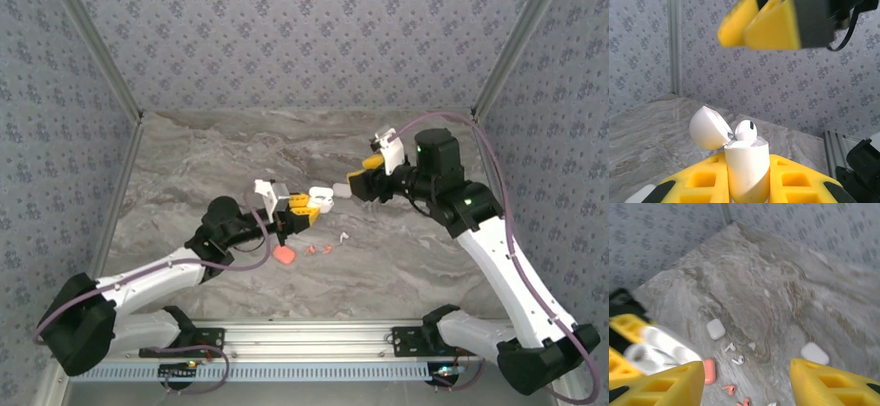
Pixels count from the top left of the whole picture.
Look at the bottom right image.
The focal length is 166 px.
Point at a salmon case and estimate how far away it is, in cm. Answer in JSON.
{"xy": [709, 369], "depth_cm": 39.7}
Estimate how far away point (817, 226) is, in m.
0.556
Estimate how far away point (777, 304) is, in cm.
49.6
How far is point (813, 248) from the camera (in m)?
0.610
